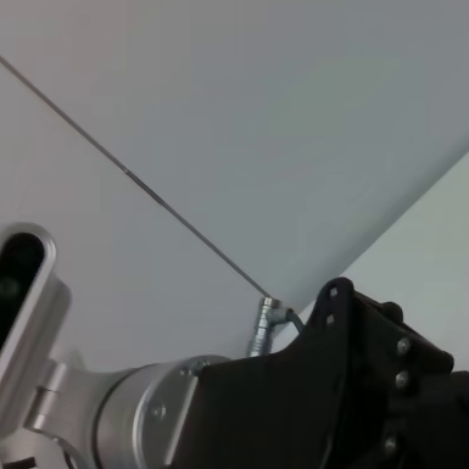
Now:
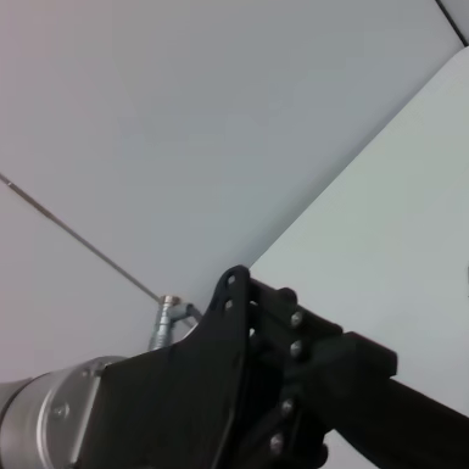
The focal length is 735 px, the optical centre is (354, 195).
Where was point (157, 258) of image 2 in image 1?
[262, 251]
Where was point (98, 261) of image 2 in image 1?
[205, 251]
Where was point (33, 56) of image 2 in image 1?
[151, 48]
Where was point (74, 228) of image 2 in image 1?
[185, 218]
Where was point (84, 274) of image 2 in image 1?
[192, 263]
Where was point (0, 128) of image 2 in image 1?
[118, 118]
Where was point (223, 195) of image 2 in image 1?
[328, 190]
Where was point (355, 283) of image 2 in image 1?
[459, 286]
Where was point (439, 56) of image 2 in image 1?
out of view
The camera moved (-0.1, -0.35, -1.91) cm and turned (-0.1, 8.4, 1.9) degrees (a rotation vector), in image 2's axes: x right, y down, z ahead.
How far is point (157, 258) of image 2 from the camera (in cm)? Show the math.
Same point in image 1: (262, 251)
Lens distortion: small
Without the rotation = (262, 251) rotated by (0.1, -8.4, -1.9) degrees = (152, 256)
Disparity in x = 152 - 157 = -5 px, too small to triangulate
Estimated depth ≈ 72.8 cm
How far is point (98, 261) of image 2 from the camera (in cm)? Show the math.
Same point in image 1: (205, 251)
Lens distortion: small
Without the rotation = (205, 251) rotated by (0.1, -8.4, -1.9) degrees = (91, 259)
Disparity in x = 91 - 98 = -7 px, too small to triangulate
Estimated depth ≈ 69.9 cm
